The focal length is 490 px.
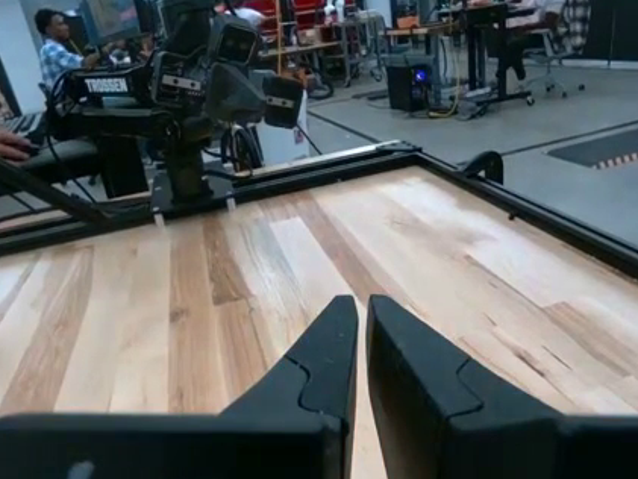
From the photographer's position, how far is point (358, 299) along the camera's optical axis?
1.658 ft

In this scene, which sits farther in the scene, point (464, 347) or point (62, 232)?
point (62, 232)

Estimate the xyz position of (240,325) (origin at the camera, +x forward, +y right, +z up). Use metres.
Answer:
(0.492, -0.080, -0.086)

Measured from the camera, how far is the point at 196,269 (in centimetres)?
62.0

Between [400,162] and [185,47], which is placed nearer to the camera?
[185,47]

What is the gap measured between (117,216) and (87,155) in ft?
1.041

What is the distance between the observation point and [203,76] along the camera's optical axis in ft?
2.021

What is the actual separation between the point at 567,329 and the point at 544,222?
21.3 centimetres

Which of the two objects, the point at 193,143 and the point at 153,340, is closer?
the point at 153,340

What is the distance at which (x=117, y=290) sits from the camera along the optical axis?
0.592 metres

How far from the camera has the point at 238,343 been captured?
46.3cm

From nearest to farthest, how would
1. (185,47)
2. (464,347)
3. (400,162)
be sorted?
(464,347) < (185,47) < (400,162)

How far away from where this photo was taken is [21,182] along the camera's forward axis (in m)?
0.727

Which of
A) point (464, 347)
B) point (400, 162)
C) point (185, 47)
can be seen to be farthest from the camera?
point (400, 162)

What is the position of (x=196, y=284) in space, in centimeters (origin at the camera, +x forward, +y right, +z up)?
(58.2, -14.7, -5.3)

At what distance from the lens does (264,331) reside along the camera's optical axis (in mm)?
476

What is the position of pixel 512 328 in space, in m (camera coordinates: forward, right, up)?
(0.430, 0.169, -0.077)

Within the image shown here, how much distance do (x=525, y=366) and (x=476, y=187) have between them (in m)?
0.393

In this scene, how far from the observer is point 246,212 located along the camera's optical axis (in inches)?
30.82

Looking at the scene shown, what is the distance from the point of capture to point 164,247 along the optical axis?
2.283ft

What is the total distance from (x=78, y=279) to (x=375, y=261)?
38.6 cm

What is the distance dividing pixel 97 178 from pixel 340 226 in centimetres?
64.8
